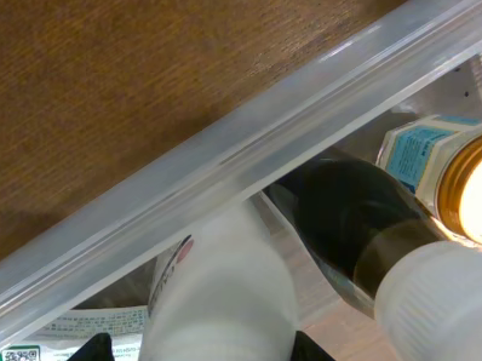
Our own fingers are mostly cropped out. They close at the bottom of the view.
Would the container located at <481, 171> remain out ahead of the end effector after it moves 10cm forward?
No.
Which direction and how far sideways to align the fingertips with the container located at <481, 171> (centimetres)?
Right 9.2cm.
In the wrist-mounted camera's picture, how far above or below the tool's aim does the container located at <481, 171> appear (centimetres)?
Up 2.8cm.
